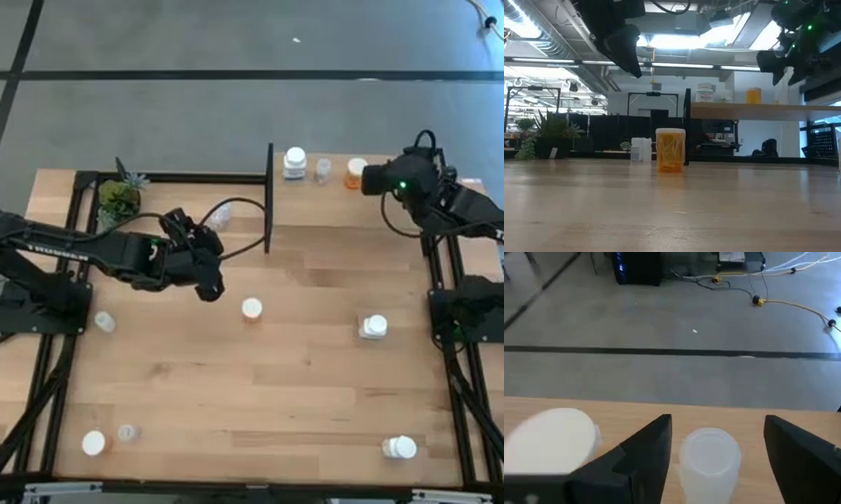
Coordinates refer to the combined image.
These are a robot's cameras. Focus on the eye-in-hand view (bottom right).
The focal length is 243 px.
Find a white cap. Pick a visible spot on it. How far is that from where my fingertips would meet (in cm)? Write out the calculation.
Where the fingertips would meet: pixel (718, 426), depth ≈ 10.9 cm
White cap: pixel (550, 442), depth ≈ 12.0 cm
Forward = object depth - fingertip depth = 12.0 - 10.9 = 1.1 cm
Right of the fingertips ≈ -8.3 cm
Down from the fingertips ≈ 1.0 cm
Total distance = √(forward² + right² + down²) = √(1.1² + (-8.3)² + 1.0²) = 8.4 cm
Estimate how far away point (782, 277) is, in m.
2.801
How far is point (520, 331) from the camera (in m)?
2.003
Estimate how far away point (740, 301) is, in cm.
238.4
